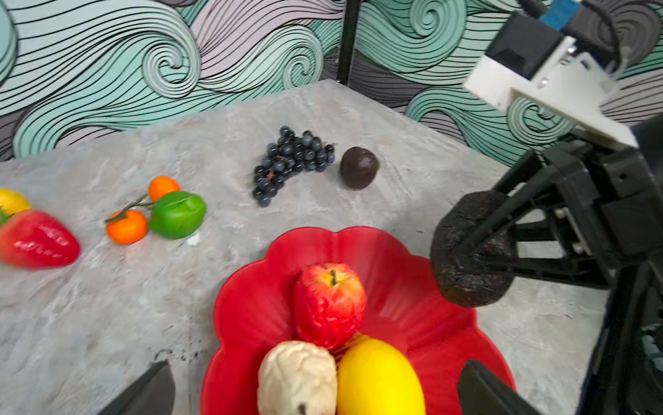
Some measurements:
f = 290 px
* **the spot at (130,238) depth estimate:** 0.34 m
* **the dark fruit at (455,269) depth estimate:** 0.22 m
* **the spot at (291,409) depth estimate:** 0.18 m
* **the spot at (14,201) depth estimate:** 0.32 m
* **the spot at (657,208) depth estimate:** 0.14 m
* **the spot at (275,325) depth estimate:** 0.30 m
